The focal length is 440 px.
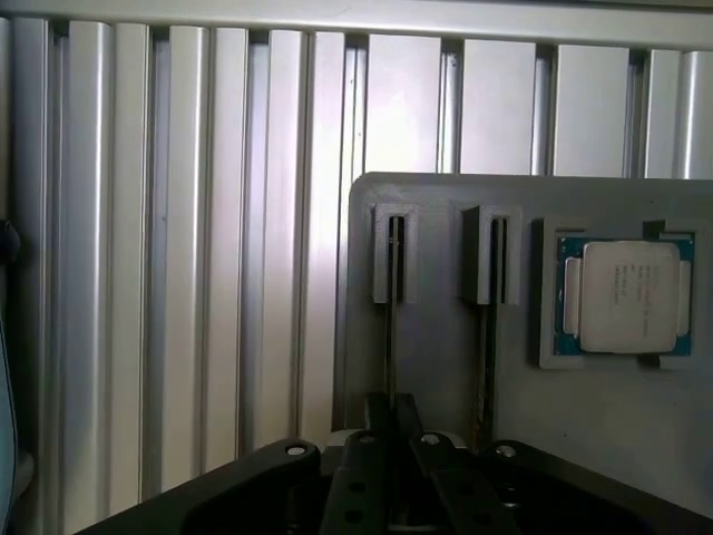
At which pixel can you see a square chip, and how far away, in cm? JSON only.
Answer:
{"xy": [625, 295], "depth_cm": 16.5}

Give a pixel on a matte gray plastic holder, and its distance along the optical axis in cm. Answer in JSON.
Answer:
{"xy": [445, 368], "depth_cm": 17.7}

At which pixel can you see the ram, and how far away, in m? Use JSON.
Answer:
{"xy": [391, 334], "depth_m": 0.174}

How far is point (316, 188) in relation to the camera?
18.0 cm

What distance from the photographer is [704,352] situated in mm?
180

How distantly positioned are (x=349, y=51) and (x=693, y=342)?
0.181m

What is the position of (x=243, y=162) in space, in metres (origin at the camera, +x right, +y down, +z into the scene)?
(-0.046, -0.045, 0.179)

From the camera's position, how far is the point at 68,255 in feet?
0.579

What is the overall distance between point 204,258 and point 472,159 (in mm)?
118

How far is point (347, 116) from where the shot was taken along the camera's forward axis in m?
0.180

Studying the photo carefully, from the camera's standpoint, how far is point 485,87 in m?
0.181

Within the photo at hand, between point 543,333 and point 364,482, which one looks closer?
point 364,482

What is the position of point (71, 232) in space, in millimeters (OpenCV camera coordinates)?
(-115, -16, 176)

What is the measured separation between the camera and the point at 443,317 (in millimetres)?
176

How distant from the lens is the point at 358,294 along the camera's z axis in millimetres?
177

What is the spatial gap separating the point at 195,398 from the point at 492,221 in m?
0.137

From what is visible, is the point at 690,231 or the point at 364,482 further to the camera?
the point at 690,231

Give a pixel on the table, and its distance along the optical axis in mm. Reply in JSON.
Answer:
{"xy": [167, 279], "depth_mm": 178}

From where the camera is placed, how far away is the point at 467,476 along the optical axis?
88 mm

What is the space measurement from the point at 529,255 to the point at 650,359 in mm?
66
